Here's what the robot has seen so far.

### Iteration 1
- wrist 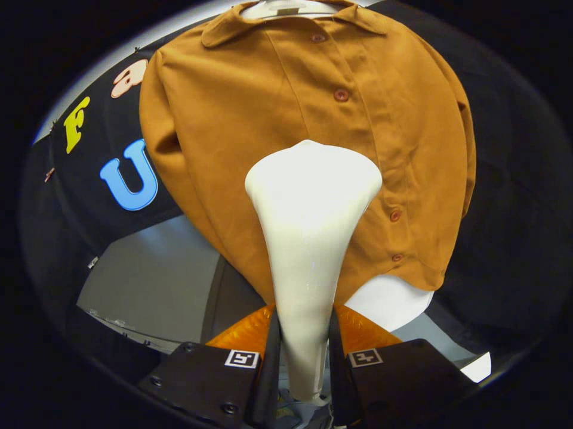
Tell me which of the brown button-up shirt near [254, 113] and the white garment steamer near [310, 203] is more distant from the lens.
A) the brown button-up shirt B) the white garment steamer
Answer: A
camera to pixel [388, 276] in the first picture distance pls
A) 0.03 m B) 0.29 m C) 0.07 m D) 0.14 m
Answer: B

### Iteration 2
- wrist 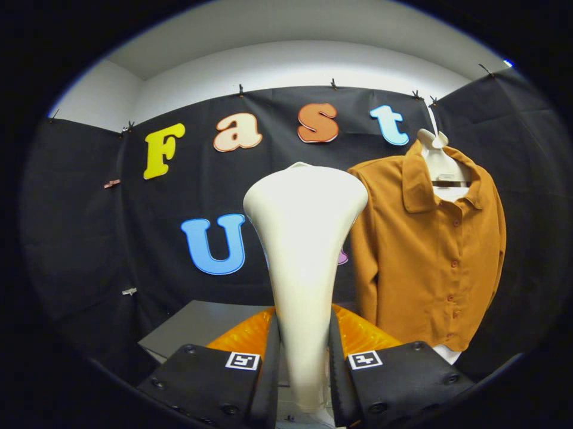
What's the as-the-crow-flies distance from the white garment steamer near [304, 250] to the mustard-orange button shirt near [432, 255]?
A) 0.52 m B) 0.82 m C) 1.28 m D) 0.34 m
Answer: D
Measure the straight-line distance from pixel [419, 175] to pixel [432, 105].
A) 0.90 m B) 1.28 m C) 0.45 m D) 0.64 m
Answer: B

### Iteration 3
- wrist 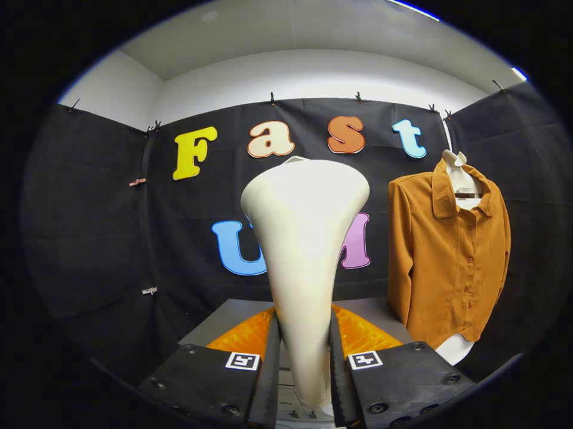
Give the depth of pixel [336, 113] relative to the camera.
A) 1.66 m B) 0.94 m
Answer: B
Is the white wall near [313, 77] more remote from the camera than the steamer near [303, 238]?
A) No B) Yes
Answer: B
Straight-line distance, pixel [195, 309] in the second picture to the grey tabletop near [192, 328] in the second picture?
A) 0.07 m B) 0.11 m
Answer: B
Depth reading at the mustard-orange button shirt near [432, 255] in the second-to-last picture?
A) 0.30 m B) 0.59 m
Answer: A
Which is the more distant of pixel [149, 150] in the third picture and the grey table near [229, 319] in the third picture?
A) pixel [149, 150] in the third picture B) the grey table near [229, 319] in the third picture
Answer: A
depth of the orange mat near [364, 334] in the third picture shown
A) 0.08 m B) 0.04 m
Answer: A
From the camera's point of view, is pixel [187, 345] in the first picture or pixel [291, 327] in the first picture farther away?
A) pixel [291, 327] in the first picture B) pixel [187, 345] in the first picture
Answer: A
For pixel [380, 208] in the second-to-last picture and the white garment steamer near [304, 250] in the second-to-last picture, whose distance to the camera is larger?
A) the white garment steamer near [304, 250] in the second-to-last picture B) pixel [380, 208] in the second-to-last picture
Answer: B
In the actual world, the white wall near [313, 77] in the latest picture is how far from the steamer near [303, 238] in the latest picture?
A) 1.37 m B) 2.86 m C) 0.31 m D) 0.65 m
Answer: A
